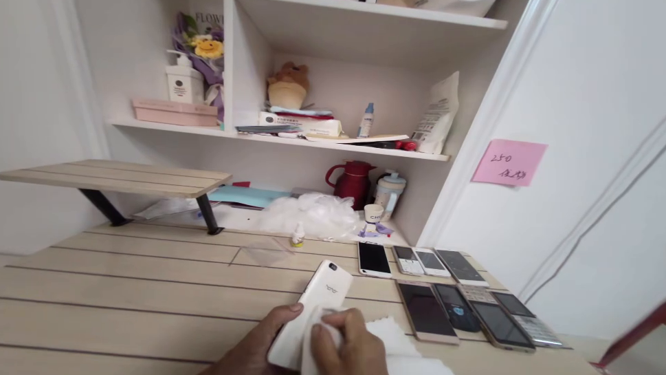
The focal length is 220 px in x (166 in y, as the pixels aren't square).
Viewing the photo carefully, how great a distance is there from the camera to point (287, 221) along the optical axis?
651 mm

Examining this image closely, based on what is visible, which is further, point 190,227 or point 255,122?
point 255,122

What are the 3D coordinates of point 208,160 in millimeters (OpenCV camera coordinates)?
(-531, -154, 897)

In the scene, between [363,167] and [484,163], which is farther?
[363,167]

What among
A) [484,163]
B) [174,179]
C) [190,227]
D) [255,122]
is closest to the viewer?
[174,179]

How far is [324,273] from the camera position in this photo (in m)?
0.318

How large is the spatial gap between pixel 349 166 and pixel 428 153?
0.319m

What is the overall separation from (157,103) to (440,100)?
28.98 inches

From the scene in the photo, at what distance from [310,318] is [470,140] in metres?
0.547

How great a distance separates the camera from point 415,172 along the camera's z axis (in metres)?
0.759

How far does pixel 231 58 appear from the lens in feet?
1.446

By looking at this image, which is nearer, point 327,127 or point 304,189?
point 327,127

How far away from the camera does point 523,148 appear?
1.738 feet

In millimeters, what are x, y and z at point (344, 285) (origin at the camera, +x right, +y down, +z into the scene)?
(16, 198, 341)

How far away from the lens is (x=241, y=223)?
676 millimetres

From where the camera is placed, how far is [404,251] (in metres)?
0.617

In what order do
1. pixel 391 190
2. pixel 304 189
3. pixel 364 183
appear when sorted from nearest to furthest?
1. pixel 391 190
2. pixel 364 183
3. pixel 304 189

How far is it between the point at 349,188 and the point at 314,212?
222 mm

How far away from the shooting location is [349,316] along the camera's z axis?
26.9 cm

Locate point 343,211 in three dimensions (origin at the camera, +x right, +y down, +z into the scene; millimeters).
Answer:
(33, 104, 721)

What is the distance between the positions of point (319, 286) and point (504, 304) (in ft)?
1.323

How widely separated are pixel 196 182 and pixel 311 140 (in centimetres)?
28.7

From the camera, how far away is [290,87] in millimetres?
660
